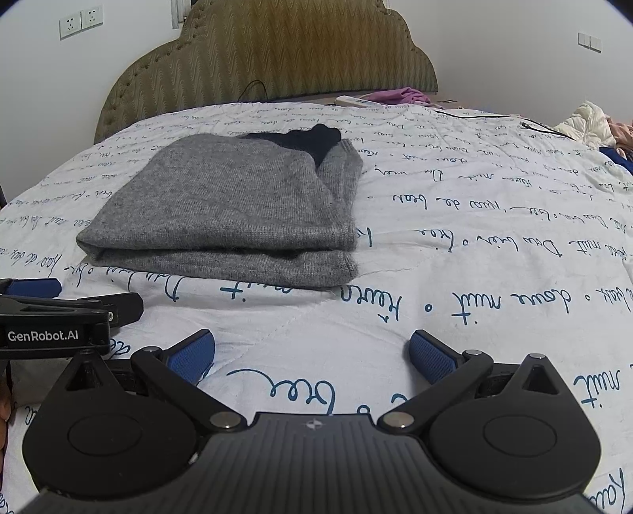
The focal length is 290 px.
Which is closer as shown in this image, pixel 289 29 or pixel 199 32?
pixel 199 32

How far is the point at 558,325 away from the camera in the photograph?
124 millimetres

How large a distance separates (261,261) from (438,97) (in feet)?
6.03

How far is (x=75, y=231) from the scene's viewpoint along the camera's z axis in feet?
0.73

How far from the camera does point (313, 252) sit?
0.525ft

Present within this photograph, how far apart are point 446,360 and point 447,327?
0.05 m

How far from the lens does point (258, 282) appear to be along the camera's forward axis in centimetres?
15.8

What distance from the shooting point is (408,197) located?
9.90 inches

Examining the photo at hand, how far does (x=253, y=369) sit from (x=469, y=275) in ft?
0.46

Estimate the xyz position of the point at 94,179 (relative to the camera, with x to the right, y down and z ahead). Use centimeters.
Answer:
(-33.9, -13.2, 34.8)

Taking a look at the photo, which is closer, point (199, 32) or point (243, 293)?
point (243, 293)

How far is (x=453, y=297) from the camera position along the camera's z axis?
15.7cm

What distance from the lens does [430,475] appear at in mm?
40

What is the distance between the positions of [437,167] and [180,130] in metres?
0.52

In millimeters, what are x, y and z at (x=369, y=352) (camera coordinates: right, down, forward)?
(26, 41, 132)

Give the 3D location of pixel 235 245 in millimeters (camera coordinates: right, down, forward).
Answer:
(-45, -11, 164)

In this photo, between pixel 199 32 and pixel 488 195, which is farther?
pixel 199 32

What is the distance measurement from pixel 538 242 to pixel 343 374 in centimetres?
19.5

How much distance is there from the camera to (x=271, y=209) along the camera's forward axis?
0.18m

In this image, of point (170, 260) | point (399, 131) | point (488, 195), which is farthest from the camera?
point (399, 131)

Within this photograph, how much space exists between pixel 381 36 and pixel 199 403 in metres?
1.80

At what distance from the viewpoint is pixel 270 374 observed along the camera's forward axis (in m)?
0.12

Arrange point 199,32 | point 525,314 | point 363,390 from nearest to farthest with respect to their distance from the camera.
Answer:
point 363,390, point 525,314, point 199,32
